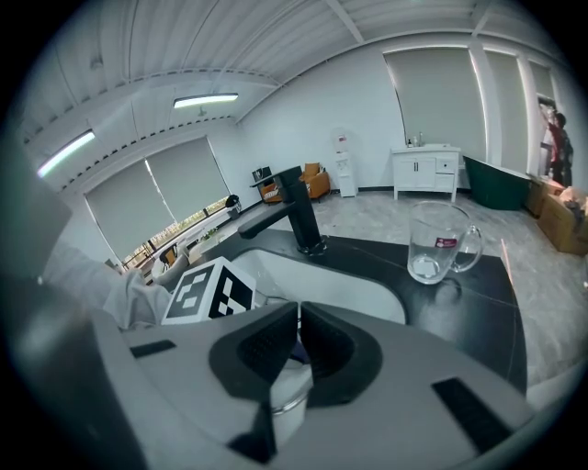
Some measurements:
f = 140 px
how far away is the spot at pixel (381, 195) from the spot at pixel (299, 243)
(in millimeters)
2501 millimeters.
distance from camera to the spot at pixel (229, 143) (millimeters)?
3268 millimeters.
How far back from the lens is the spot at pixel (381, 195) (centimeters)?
222.4 centimeters.
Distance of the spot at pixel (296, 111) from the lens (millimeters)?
2358 millimeters.
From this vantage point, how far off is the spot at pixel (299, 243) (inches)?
12.6 inches.
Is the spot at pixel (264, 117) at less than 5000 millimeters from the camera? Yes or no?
Yes.
